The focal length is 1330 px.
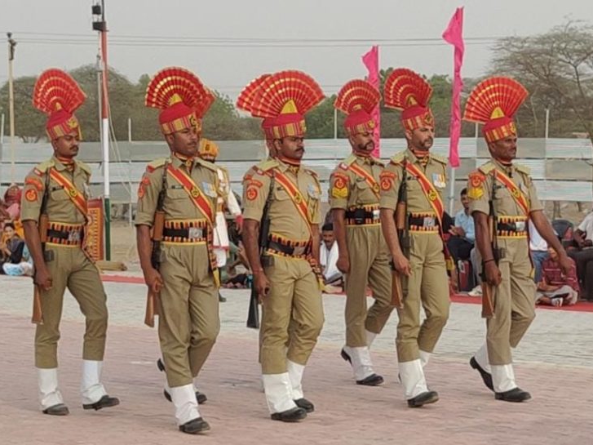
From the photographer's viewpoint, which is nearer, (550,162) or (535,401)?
(535,401)

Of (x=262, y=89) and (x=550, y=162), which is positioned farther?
(x=550, y=162)

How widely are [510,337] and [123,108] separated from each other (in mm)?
45668

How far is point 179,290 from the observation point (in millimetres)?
8574

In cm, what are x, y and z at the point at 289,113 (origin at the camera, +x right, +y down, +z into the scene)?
(-4, -75, 915)

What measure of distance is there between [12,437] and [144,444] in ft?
2.86

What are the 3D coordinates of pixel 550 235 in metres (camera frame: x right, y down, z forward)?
(1.84, 0.09, 9.60)

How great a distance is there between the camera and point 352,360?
34.6ft

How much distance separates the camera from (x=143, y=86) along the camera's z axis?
59.7 metres

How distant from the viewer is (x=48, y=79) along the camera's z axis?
31.4 ft

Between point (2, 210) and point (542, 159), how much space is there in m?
13.1

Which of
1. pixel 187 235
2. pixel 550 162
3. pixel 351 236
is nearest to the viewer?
pixel 187 235

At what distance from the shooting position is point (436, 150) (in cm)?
3124

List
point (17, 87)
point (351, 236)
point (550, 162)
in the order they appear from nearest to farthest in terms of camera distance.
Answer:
point (351, 236)
point (550, 162)
point (17, 87)

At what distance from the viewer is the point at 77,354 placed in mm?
12562

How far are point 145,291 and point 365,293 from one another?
978 cm

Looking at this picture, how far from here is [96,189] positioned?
110ft

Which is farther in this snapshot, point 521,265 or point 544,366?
point 544,366

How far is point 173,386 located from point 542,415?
2.52 metres

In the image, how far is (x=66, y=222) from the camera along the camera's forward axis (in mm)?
9202

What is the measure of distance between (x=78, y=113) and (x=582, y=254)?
3683 cm

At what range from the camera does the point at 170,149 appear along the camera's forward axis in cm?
902

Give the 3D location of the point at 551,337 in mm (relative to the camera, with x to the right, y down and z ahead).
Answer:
(2657, 1198, 13760)
